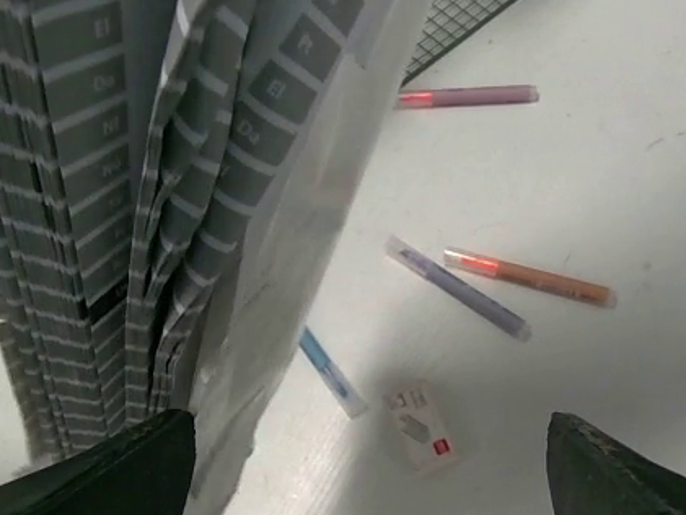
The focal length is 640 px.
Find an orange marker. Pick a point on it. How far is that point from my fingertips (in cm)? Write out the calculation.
Where the fingertips would meet: at (367, 427), depth ≈ 14.9 cm
Orange marker: at (494, 268), depth ≈ 44.3 cm
Ahead = object depth - fingertip depth = 44.3 - 14.9 = 29.4 cm
Right of the fingertips ≈ 7.7 cm
Down from the fingertips ≈ -7.7 cm
Straight-line distance = √(ahead² + right² + down²) = √(29.4² + 7.7² + (-7.7)²) = 31.4 cm
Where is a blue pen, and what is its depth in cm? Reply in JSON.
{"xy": [354, 404], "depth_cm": 42.6}
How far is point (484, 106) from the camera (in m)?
0.502
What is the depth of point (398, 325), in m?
0.444
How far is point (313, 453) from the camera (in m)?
0.418
